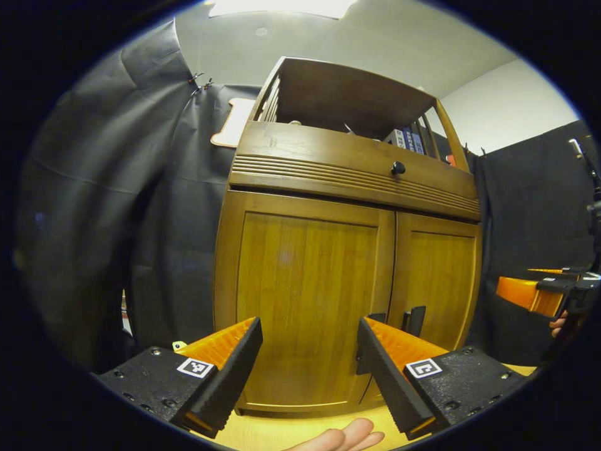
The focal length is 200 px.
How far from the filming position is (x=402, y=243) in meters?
0.308

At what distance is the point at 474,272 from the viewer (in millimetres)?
332

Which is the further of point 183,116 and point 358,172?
point 183,116

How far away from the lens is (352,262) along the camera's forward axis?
0.292 m

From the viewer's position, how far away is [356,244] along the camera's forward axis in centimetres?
29.7

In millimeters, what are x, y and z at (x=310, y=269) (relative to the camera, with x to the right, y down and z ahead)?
(14, 71, 281)

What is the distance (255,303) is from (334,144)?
322mm

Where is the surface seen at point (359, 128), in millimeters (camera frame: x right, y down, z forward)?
(263, -507, 788)

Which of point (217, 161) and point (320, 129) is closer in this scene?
point (320, 129)

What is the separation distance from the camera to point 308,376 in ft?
0.820

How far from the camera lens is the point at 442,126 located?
0.477 meters

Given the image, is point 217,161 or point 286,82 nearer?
point 286,82

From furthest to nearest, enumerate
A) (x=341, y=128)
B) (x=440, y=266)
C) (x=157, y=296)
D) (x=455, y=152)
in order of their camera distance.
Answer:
(x=341, y=128) > (x=157, y=296) > (x=455, y=152) > (x=440, y=266)

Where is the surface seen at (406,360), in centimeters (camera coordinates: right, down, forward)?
(5.5, 8.1, 7.1)

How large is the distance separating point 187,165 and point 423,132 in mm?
980

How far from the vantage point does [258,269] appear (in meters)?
0.269

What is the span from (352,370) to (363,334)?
0.247 m

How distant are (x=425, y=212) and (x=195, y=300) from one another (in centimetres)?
77.4

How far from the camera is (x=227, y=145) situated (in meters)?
0.752

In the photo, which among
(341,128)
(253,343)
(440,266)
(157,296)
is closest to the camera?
(253,343)

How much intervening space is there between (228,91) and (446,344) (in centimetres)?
145.5

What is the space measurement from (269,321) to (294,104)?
826 mm

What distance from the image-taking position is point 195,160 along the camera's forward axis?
2.322 feet
